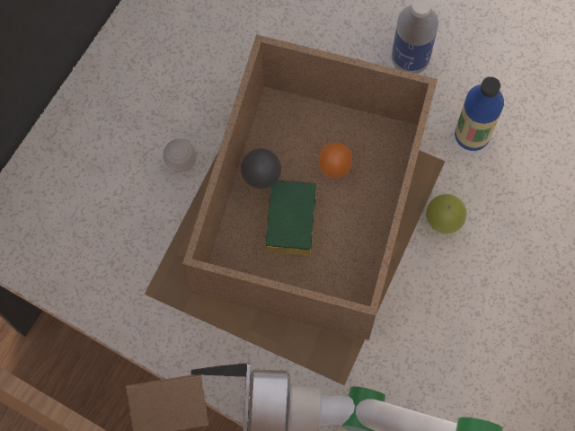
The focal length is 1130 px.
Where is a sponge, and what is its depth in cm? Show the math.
Pixel: (291, 217)
Opposite edges: (287, 253), (294, 182)
Size in pixels = sqrt((294 - 287)**2 + (253 - 182)**2) = 71 px
Physical size ~ 12.0 cm
Depth = focal length * physical size / size in pixels = 1130 * 12.0 / 71 = 191.0 cm
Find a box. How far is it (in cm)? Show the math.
Pixel: (168, 404)
Opposite edges: (129, 411), (204, 399)
Size in pixels = sqrt((204 - 129)**2 + (411 - 399)**2) = 76 px
Physical size ~ 11.1 cm
Depth = focal length * physical size / size in pixels = 1130 * 11.1 / 76 = 165.0 cm
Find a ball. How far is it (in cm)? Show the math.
Pixel: (260, 168)
Opposite edges: (260, 148), (260, 188)
Size in pixels = 188 - 148 = 40 px
Physical size ~ 6.4 cm
Depth = focal length * physical size / size in pixels = 1130 * 6.4 / 40 = 180.8 cm
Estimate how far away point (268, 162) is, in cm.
183.3
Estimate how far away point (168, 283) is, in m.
1.871
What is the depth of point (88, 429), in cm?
125.8
